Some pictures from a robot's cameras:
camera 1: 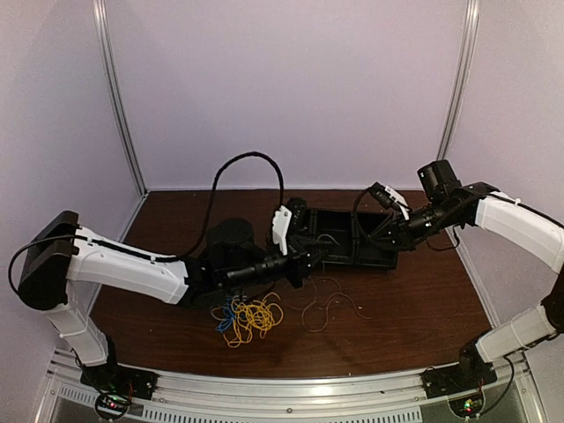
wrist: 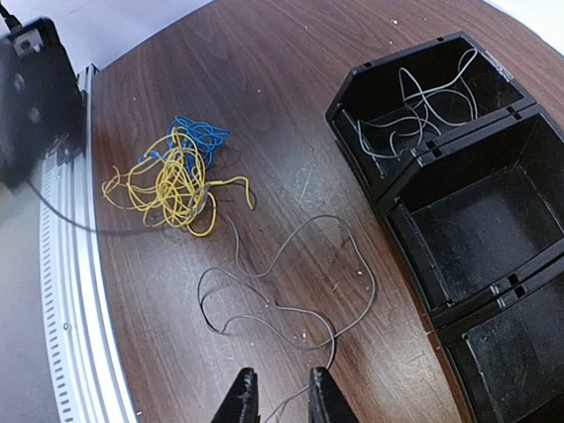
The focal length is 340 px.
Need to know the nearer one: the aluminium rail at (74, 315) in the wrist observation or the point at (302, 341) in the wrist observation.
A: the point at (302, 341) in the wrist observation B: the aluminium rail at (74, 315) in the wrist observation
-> A: the point at (302, 341) in the wrist observation
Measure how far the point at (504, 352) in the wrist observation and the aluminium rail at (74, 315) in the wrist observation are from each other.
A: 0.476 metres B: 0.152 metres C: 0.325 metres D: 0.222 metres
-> A: 0.476 metres
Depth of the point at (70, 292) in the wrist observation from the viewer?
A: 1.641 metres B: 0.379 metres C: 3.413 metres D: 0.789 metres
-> B: 0.379 metres
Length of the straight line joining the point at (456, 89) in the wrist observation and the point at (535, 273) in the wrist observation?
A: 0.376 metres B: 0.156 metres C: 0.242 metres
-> C: 0.242 metres
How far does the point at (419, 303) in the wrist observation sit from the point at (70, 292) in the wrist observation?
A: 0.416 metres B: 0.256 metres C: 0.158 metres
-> A: 0.416 metres
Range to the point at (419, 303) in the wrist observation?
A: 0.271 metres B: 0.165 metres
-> A: 0.271 metres
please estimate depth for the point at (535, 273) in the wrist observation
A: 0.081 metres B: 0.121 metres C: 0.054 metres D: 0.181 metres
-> D: 0.181 metres
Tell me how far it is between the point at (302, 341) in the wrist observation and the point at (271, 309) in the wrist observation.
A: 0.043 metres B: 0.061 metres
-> A: 0.043 metres
